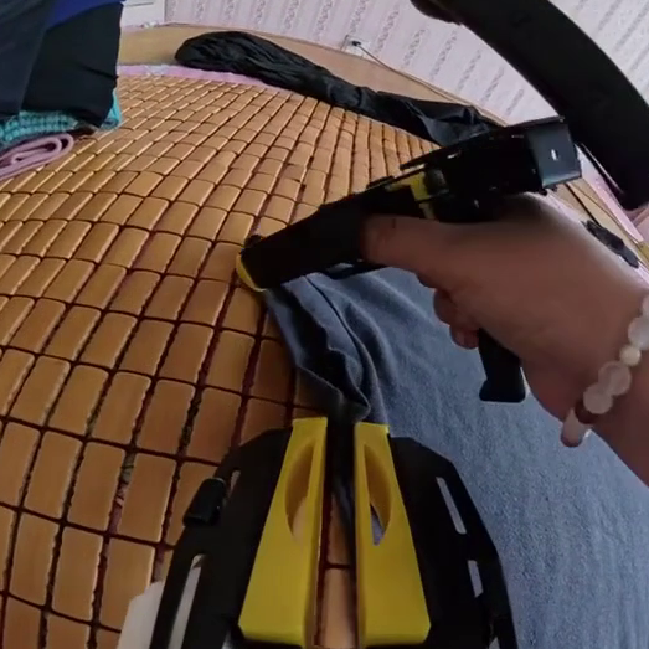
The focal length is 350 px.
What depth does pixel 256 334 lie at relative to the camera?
197mm

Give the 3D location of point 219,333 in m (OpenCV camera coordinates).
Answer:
(-0.058, 0.003, 0.192)

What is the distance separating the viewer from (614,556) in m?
0.16

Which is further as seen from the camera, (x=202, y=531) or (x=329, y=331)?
(x=329, y=331)

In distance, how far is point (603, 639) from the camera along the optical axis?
0.12 m

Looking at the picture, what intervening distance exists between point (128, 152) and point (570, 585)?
50.9 centimetres

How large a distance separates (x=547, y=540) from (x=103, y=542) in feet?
0.80

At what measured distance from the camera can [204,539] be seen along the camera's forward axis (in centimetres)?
6.7

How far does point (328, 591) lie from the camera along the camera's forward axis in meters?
0.12

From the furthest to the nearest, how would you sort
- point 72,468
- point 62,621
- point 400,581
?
point 72,468 > point 62,621 > point 400,581

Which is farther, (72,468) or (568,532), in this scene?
(568,532)

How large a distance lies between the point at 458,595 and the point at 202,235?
0.25 metres

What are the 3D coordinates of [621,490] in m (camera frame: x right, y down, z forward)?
(0.255, 0.124, 0.206)

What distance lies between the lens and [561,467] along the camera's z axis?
201mm

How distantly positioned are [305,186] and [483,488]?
0.29 metres

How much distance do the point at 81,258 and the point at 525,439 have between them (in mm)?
324

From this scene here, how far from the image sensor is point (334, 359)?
190 mm

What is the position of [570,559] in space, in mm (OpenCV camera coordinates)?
(161, 140, 154)

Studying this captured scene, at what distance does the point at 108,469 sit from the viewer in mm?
127

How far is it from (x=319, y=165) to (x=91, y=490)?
14.01 inches

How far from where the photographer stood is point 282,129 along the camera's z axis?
423mm

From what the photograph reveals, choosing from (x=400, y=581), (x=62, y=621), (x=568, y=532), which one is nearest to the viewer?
(x=400, y=581)
